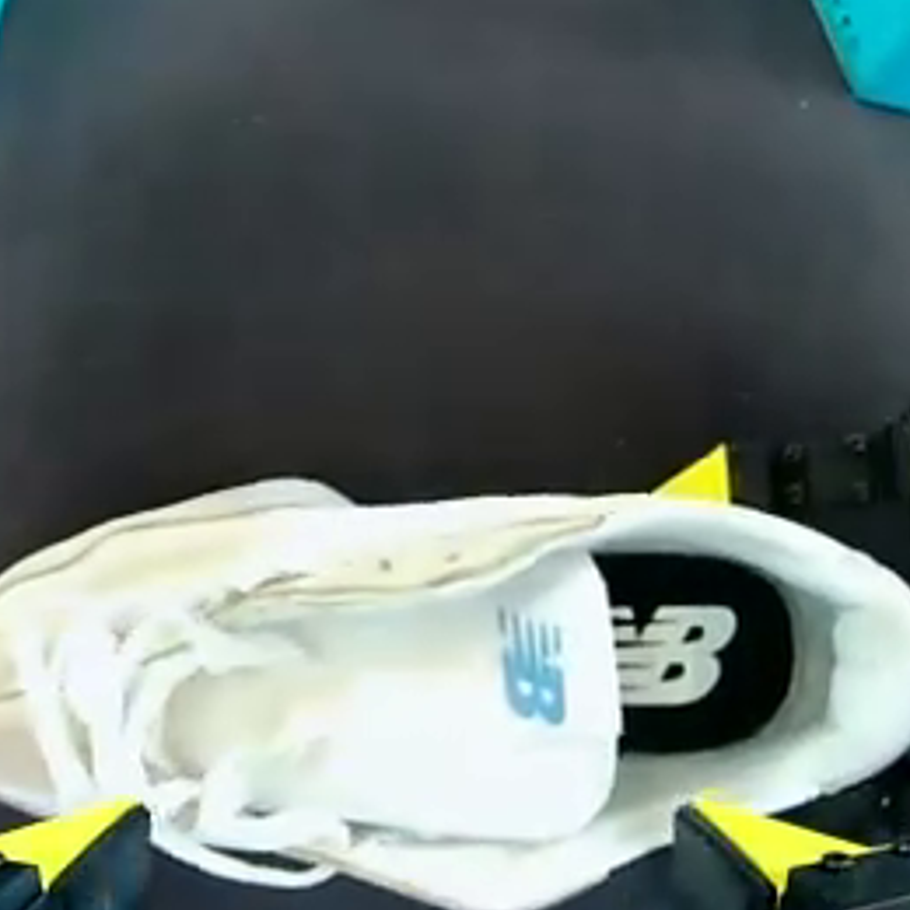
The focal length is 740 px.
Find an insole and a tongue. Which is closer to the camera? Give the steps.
Insole: at (708, 638), depth ~ 20.7 cm
Tongue: at (435, 715), depth ~ 15.7 cm
Comparison: 15.7 < 20.7
Closer to the camera: tongue
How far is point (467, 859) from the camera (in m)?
0.153
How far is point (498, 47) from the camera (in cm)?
25.8
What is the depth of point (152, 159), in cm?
25.6
